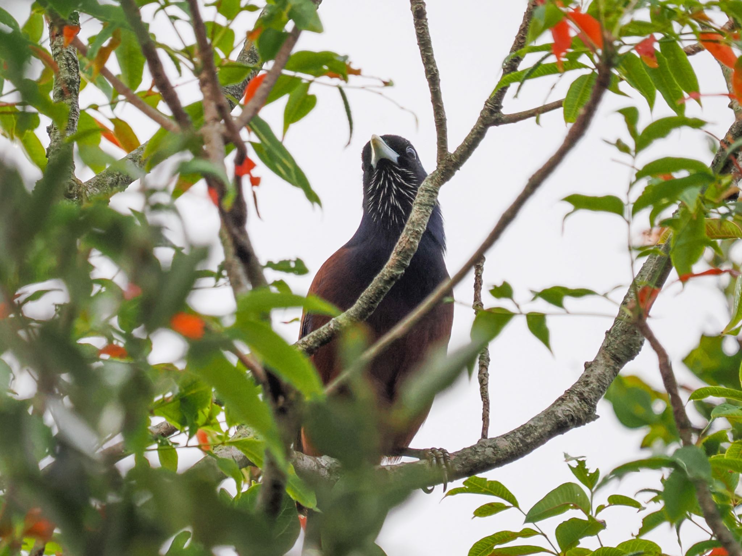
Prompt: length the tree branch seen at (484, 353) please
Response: That's around 11.5cm.

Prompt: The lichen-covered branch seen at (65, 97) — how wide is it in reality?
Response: 1.6cm, roughly.

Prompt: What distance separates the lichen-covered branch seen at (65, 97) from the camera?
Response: 69.2cm or so.

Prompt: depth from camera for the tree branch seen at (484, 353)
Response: I'd estimate 72.9cm.

